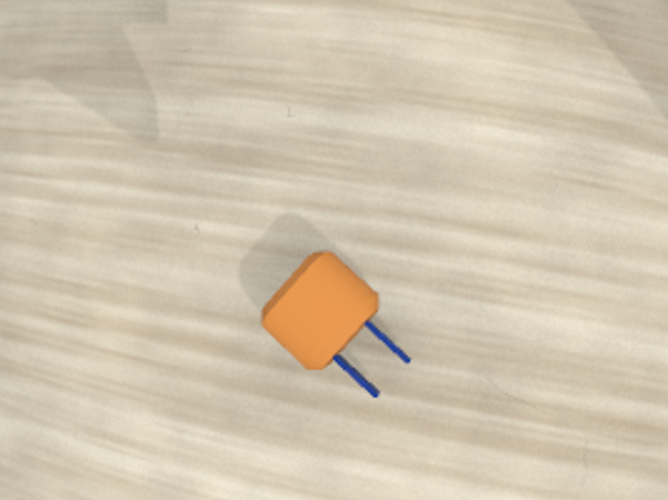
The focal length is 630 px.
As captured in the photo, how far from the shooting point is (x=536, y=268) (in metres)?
0.173

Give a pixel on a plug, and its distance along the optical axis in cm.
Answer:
(323, 316), 16.6 cm

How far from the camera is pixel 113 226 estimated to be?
0.197m

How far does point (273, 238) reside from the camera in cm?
18.7

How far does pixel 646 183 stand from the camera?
0.170 meters

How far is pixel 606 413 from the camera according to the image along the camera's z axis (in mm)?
165
